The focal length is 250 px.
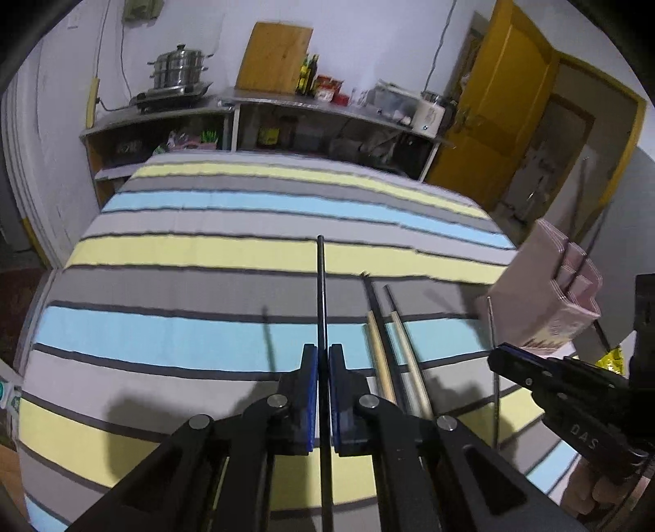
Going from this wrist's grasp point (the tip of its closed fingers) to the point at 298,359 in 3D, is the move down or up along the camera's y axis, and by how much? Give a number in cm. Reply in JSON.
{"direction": "down", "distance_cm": 2.2}

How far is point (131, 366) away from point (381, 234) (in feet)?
1.04

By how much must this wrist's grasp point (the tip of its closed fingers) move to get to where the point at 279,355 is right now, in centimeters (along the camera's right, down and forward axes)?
(-3.5, 1.9, 5.7)

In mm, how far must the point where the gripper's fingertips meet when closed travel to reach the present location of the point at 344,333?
86

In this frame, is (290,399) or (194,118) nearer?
(290,399)

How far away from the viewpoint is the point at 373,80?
1.11m

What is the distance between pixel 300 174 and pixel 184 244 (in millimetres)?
241

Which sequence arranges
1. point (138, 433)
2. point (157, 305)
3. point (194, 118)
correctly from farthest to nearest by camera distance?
point (194, 118) → point (157, 305) → point (138, 433)

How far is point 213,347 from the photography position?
177 millimetres

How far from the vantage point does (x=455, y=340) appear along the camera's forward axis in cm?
23.6

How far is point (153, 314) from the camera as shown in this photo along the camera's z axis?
0.18 metres

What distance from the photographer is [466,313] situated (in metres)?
0.27

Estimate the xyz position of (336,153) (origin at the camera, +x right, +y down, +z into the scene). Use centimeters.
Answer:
(6.8, -77.5, 132.8)

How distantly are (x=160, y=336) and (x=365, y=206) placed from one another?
1.040 ft

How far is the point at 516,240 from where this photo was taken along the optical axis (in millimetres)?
2397

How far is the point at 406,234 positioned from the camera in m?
0.34

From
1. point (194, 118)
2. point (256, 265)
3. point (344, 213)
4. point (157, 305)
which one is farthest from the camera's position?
point (194, 118)

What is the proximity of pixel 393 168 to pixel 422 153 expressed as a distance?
0.23m

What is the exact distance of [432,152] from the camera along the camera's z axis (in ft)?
3.71

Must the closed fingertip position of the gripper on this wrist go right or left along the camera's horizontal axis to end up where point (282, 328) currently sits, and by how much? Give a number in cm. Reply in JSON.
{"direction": "left", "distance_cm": 3.5}

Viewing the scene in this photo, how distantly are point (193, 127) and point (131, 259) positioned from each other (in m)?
0.97

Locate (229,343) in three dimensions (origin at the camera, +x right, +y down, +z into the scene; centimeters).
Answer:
(-7.5, 4.5, 18.4)

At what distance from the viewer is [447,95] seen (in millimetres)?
1210

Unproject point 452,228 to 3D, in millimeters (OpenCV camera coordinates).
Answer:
(228, -104, 403)

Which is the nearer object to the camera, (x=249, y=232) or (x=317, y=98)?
(x=249, y=232)

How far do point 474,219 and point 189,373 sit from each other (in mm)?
570

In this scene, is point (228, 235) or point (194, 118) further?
point (194, 118)
